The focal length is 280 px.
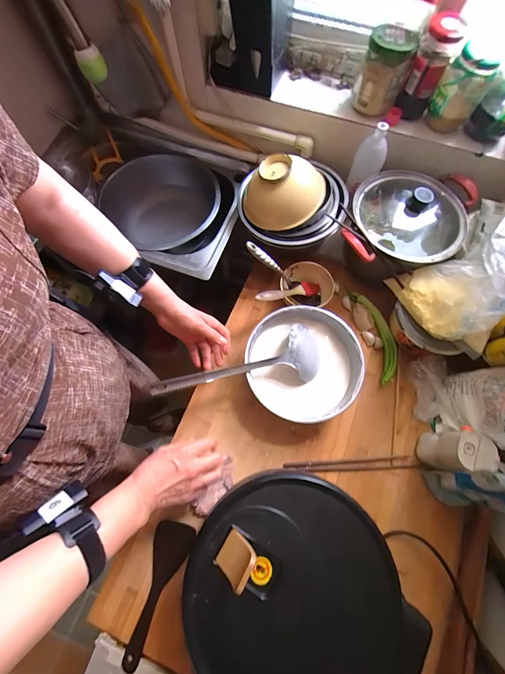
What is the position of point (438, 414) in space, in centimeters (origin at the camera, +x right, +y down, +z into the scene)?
(37.5, 15.5, 56.8)

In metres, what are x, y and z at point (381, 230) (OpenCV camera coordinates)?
(0.283, -0.234, 0.616)

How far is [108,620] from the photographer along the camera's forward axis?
458mm

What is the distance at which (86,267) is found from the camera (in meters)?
0.425

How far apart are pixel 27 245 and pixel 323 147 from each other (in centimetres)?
68.8

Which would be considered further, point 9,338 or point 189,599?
point 189,599

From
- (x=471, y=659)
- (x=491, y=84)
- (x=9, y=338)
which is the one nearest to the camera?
(x=9, y=338)

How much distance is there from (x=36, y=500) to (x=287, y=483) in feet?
1.053

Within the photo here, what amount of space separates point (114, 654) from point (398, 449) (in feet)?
1.930

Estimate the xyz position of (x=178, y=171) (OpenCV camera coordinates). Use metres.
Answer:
(-0.217, -0.485, 0.825)

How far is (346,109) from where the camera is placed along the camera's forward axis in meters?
0.635

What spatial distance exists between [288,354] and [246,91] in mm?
581

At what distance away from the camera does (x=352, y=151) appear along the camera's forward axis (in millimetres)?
659

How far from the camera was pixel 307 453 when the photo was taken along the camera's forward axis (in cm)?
55.1

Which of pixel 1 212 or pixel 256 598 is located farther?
pixel 256 598

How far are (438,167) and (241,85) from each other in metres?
0.470

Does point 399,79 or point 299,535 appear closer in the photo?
point 299,535

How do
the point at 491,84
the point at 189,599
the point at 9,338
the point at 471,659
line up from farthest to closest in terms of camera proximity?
the point at 491,84 → the point at 471,659 → the point at 189,599 → the point at 9,338

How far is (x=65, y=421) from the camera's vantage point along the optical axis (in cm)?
33.1

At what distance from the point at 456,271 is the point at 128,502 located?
646 millimetres

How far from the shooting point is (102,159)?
0.786 meters

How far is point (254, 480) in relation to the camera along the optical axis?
427mm

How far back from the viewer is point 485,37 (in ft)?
1.789
